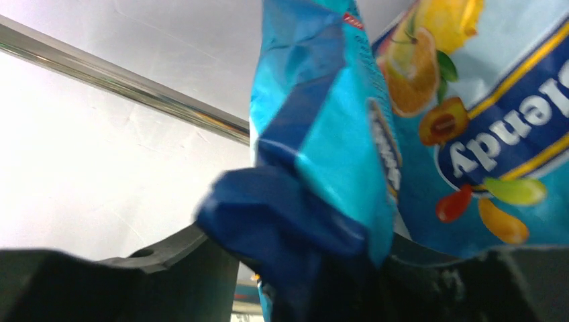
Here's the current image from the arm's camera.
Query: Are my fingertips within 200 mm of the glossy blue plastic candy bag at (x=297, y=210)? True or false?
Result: True.
